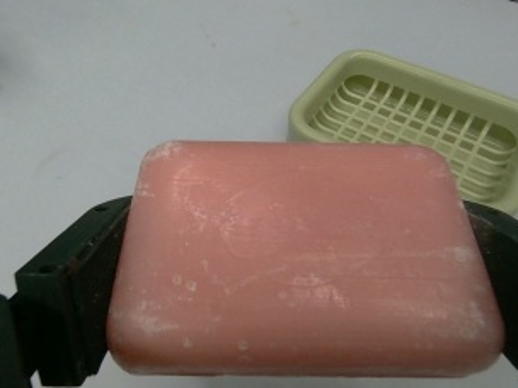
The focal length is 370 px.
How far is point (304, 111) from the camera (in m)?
0.204
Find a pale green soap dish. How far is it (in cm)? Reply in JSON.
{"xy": [377, 99], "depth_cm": 24.0}
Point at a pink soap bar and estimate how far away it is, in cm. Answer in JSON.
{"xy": [302, 271], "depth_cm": 7.3}
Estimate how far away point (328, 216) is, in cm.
8.0
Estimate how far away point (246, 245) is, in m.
0.076
